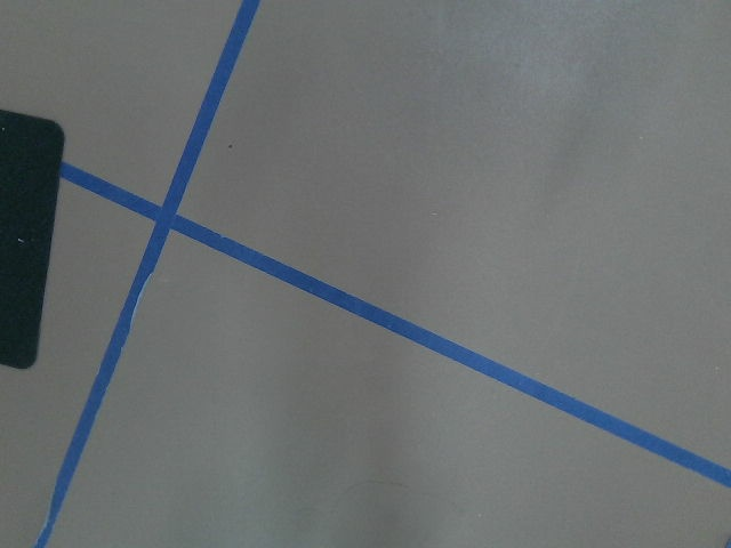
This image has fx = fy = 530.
The estimated depth of the surface at 414,203 from the camera is 31.2 cm.
Of the surface at 117,510 and the surface at 728,364, the more remote from the camera is the surface at 117,510.
Measured from the camera, the surface at 146,158 is 32.5 cm away.
The camera is separated from the surface at 331,159 by 31.3 cm.
The segment joining the surface at 146,158 and the surface at 300,316 has a length of 13.7 cm.
Measured from the camera, the surface at 521,295 is 31.2 cm away.
The distance separating the surface at 117,510 and the surface at 331,159 is roughly 28.0 cm.
From the viewpoint of this photo, the surface at 300,316 is 32.9 cm away.
